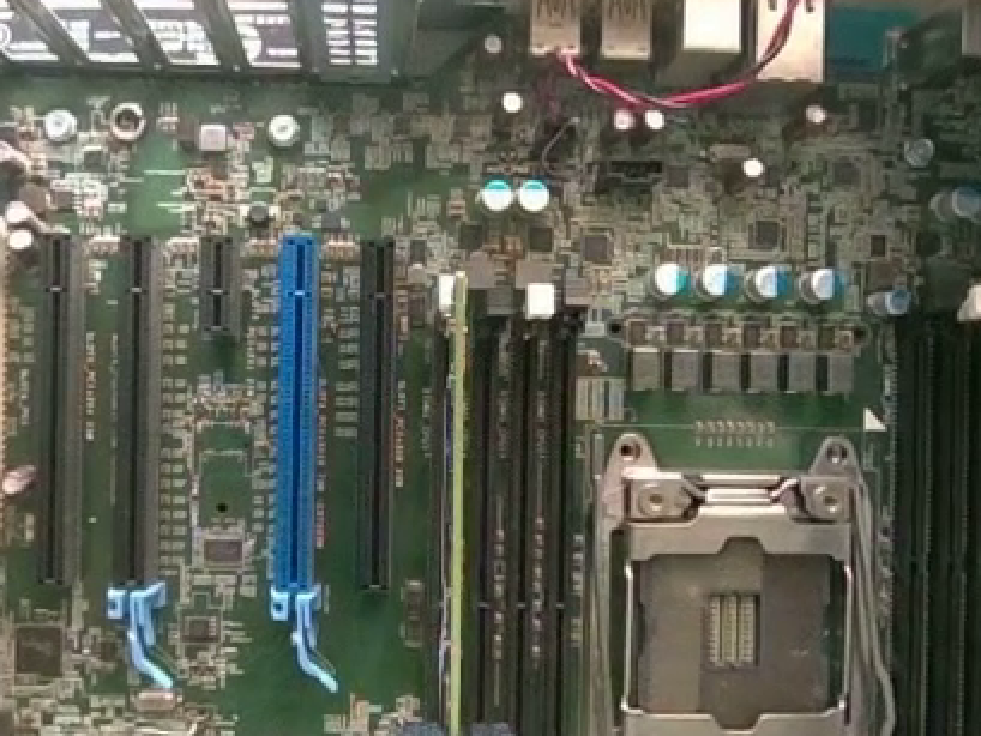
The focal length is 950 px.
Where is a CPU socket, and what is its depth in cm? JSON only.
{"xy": [730, 636], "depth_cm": 24.8}
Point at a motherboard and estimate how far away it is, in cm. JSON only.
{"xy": [325, 415], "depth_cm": 24.7}
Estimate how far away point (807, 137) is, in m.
0.252
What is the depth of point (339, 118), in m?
0.249
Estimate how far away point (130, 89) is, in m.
0.248
